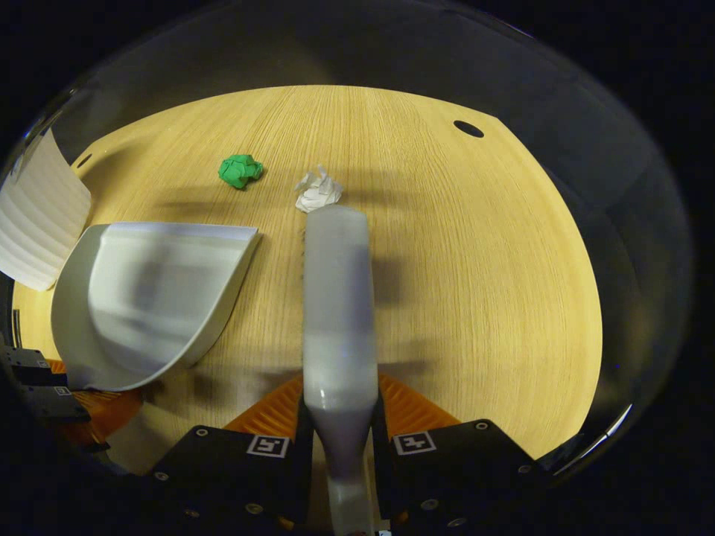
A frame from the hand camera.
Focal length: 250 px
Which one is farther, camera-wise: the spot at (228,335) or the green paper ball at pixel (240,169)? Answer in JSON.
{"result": "green paper ball at pixel (240,169)"}
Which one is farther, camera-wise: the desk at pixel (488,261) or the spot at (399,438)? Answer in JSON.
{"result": "desk at pixel (488,261)"}
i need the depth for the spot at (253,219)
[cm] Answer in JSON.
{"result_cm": 20.3}
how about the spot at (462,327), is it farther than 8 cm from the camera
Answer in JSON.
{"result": true}
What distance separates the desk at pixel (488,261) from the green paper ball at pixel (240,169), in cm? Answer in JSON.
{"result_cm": 26.8}
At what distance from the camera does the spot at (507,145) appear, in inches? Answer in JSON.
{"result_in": 13.2}
